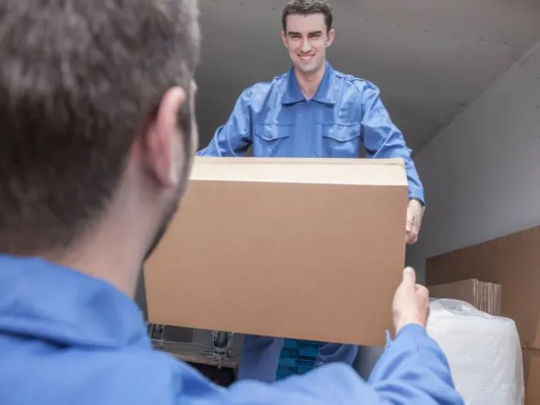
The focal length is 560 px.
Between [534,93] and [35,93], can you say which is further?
[534,93]

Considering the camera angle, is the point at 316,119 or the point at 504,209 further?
the point at 504,209

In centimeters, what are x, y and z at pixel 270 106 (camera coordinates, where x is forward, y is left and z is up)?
(154, 0, 26)

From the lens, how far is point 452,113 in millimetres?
2553

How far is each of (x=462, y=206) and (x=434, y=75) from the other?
632mm

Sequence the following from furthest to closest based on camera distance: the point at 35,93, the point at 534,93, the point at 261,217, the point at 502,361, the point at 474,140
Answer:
1. the point at 474,140
2. the point at 534,93
3. the point at 502,361
4. the point at 261,217
5. the point at 35,93

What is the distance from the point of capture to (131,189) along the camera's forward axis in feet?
1.13

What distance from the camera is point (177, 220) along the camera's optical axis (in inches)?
37.3

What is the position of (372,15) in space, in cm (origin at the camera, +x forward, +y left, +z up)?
(178, -33, 59)

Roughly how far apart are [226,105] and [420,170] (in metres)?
1.16

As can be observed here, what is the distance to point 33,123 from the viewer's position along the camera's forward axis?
0.30 meters

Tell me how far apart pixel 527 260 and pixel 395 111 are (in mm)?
1128

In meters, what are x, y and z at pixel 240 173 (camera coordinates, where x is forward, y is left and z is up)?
(0.91, 0.05, 0.05)

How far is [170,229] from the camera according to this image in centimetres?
96

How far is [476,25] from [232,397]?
1758mm

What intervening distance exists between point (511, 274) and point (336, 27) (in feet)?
3.20

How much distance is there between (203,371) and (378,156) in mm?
1597

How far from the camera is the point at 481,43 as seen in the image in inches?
74.9

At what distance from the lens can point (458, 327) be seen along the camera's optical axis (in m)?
1.25

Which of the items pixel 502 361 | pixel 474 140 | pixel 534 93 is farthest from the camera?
pixel 474 140

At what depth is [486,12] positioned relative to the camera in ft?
5.63

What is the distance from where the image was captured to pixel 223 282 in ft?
3.23

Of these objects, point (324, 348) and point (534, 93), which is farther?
point (534, 93)
